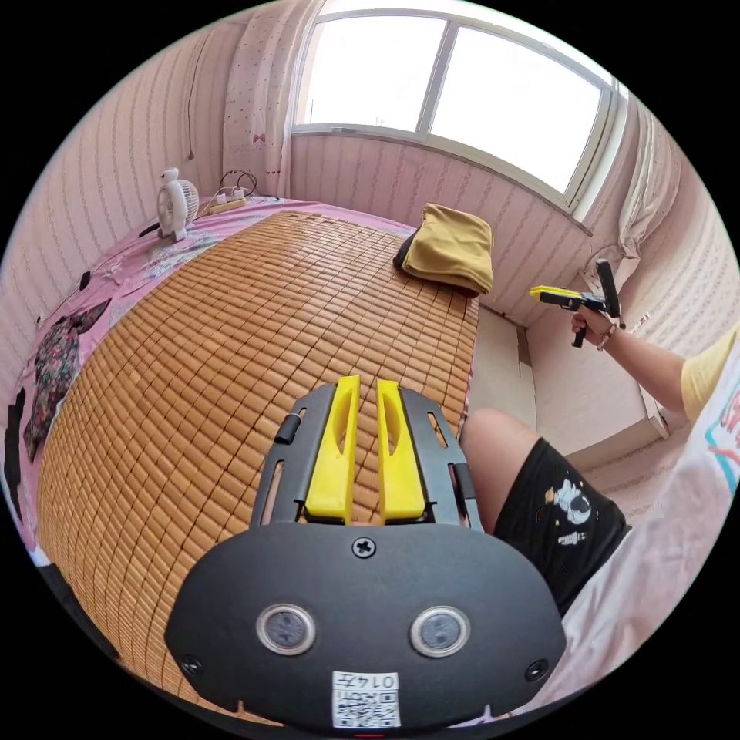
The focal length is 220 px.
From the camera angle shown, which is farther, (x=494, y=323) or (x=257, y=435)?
(x=494, y=323)

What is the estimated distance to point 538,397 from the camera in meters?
1.122

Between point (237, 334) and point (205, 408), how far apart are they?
6.14 inches

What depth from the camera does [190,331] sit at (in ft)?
1.135

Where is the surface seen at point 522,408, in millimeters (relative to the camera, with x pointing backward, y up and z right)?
(-1095, -175, 873)

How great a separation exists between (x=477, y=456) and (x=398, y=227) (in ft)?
2.770

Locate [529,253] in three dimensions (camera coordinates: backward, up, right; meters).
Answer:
(-1.059, 0.813, 1.022)

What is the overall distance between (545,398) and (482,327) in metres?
0.634

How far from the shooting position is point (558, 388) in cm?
96.4

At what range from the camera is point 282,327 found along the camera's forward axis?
0.383 meters

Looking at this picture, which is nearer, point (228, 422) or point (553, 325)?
point (228, 422)

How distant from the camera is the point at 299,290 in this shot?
445 millimetres

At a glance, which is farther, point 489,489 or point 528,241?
point 528,241

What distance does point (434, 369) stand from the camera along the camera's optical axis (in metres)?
0.387

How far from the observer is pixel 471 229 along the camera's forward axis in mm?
536

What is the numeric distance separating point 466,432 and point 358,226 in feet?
2.531

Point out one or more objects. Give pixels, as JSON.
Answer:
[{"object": "floral garment", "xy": [48, 370]}]

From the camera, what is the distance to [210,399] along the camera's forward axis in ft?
0.933
